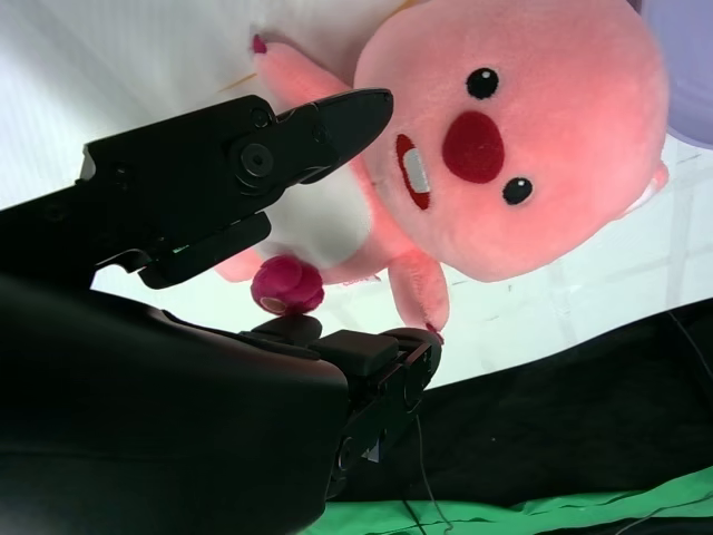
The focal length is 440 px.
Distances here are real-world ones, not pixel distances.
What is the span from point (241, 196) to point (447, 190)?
0.091 meters

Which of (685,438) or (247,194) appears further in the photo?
(685,438)

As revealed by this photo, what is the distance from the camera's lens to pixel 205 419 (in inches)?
2.49

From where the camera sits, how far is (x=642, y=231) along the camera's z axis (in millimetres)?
323

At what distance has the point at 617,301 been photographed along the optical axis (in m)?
0.405

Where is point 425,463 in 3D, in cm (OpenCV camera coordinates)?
(11.4, 33.6, 76.3)

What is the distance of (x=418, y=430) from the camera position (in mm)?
796

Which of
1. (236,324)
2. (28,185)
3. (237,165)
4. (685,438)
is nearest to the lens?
(237,165)

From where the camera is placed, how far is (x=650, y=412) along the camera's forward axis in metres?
0.644

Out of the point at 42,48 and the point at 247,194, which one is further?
the point at 42,48

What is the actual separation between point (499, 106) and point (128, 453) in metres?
0.142

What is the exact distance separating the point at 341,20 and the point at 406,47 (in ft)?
0.189

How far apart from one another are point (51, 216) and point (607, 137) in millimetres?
151

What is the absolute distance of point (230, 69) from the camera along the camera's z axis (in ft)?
0.692

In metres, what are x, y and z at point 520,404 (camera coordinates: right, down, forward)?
(0.270, 0.224, 0.733)

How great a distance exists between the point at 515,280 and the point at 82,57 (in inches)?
12.81

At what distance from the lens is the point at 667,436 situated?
0.619 meters

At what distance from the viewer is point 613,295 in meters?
0.396

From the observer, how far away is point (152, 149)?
76 mm

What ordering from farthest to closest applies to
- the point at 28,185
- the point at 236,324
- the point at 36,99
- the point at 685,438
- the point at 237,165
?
1. the point at 685,438
2. the point at 236,324
3. the point at 28,185
4. the point at 36,99
5. the point at 237,165

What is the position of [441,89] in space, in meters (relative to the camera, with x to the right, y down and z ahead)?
(0.028, -0.063, 0.151)

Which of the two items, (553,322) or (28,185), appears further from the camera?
(553,322)

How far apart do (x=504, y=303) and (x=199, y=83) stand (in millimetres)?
301
